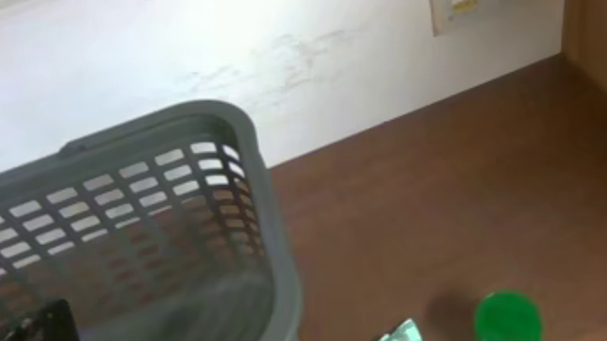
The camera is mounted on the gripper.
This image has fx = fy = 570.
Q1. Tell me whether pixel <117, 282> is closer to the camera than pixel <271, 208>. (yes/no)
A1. No

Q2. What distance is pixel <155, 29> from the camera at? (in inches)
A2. 26.8

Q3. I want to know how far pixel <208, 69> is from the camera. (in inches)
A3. 29.0

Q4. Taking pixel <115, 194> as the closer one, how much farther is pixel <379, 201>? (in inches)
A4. 6.5

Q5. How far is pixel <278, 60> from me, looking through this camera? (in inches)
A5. 29.8

